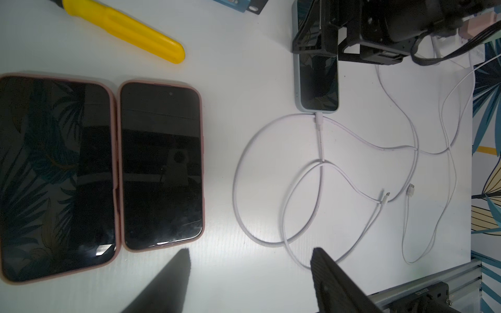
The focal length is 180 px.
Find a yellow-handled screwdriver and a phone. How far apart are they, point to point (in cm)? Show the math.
Yellow-handled screwdriver: pixel (119, 24), depth: about 15.3 cm
Phone: pixel (160, 141), depth: about 17.1 cm
Difference across the image: about 9.9 cm
Depth difference = 17.1 - 15.3 = 1.8 cm
Distance = sqrt(difference across the image^2 + depth difference^2) = sqrt(9.9^2 + 1.8^2) = 10.1 cm
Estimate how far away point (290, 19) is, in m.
0.246
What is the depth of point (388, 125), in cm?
33.0
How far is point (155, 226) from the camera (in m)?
0.168
